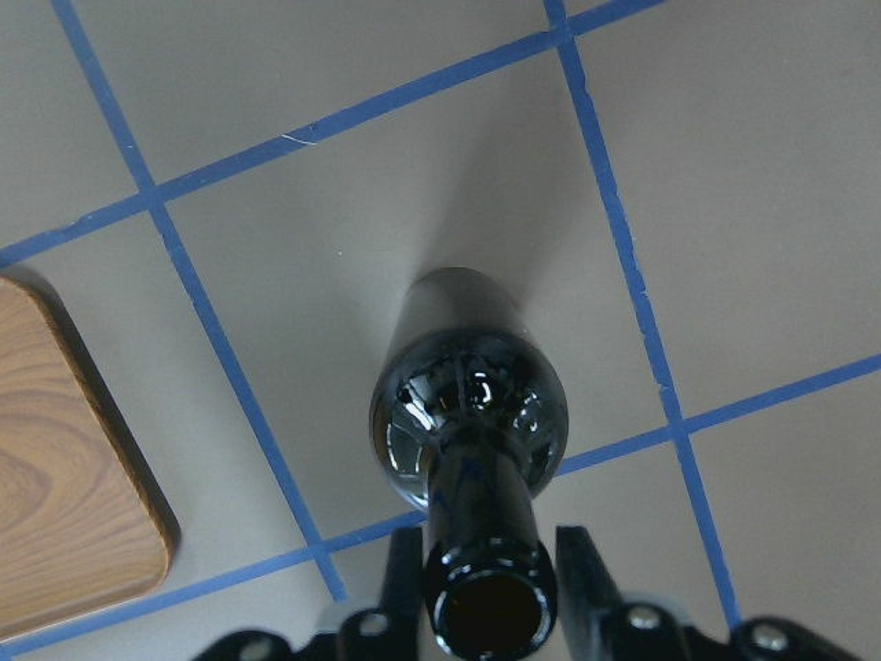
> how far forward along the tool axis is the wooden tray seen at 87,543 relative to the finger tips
24.4cm
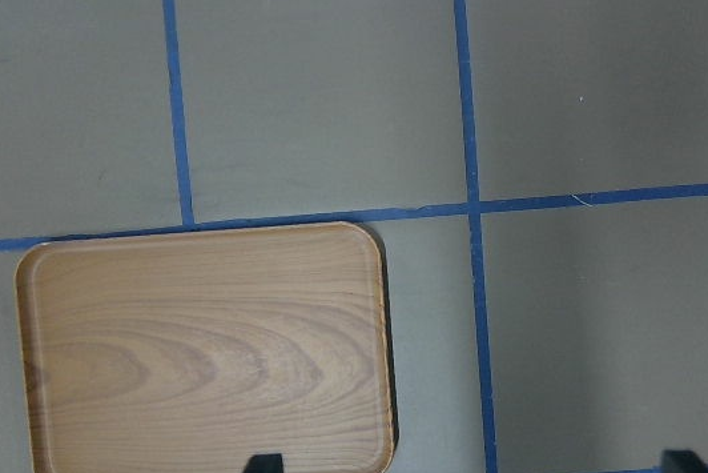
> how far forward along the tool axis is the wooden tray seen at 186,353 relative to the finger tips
36.2cm
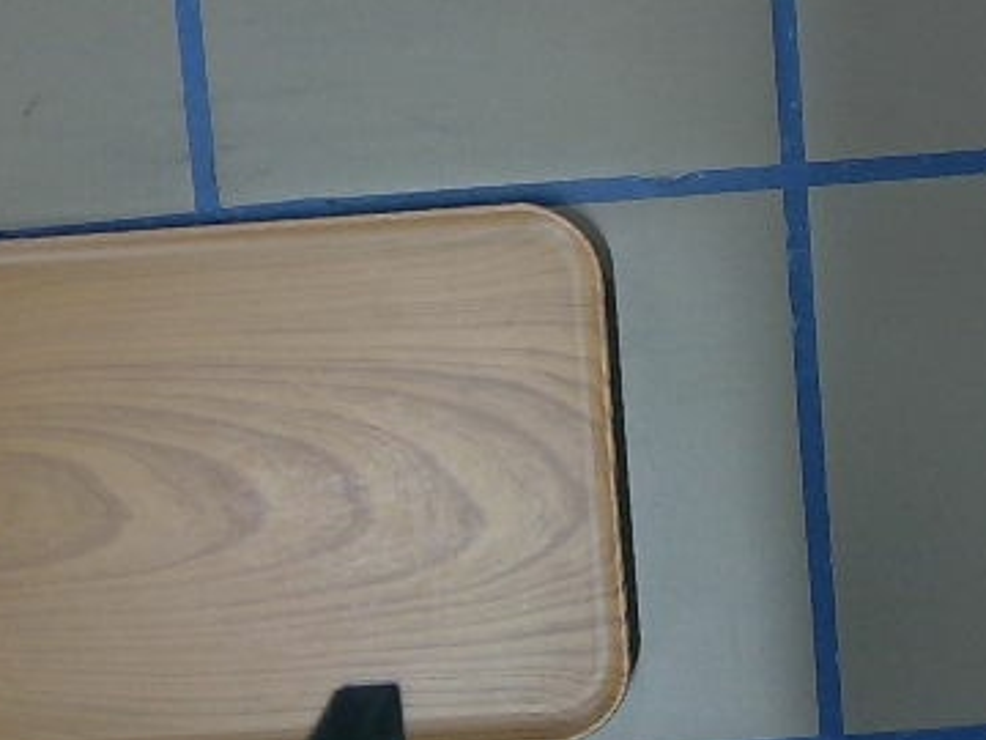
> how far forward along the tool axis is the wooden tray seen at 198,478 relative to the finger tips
36.3cm
